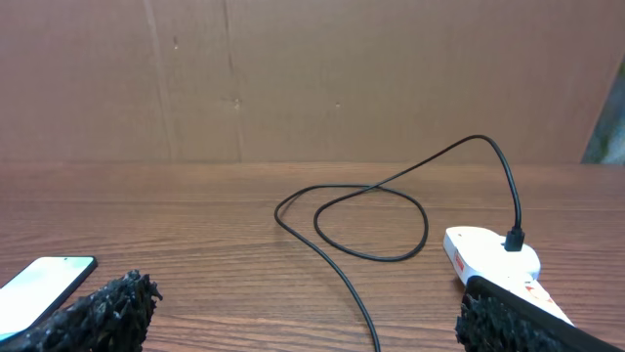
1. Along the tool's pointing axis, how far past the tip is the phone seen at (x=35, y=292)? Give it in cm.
Around 17.2cm forward.
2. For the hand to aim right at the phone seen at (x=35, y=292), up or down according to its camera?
It's down.
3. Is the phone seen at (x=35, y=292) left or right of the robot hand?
Left, that's it.
